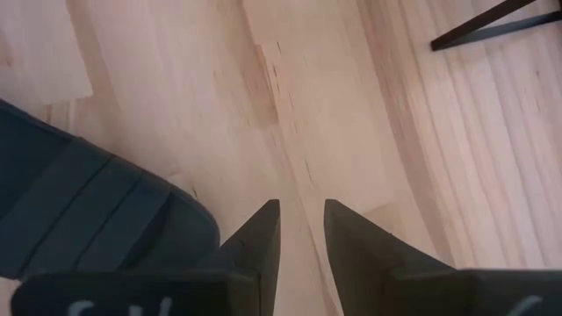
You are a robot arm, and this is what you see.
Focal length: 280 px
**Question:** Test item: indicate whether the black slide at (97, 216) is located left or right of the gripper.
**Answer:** left

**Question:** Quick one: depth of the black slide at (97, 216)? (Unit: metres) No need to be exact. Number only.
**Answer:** 0.17

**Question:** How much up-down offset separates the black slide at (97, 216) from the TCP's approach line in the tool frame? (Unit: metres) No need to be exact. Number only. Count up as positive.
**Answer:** -0.04

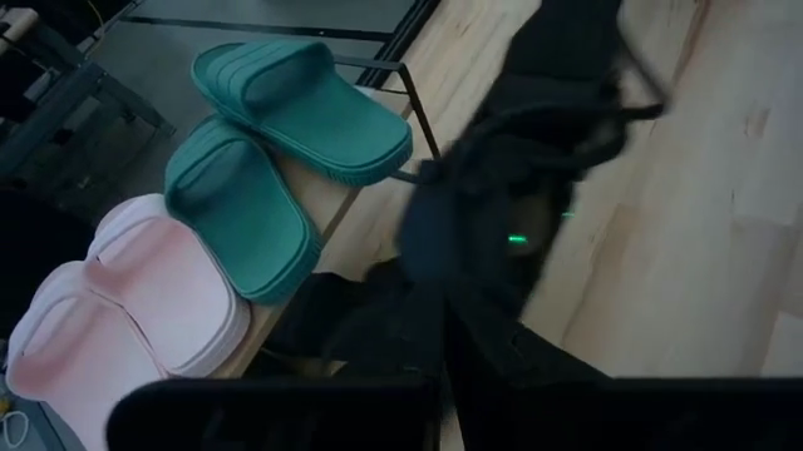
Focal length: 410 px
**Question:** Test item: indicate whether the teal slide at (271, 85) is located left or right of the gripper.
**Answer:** left

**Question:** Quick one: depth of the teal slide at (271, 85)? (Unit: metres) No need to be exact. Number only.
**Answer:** 0.36

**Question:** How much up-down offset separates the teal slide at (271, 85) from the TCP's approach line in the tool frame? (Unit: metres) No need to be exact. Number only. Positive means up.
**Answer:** +0.05

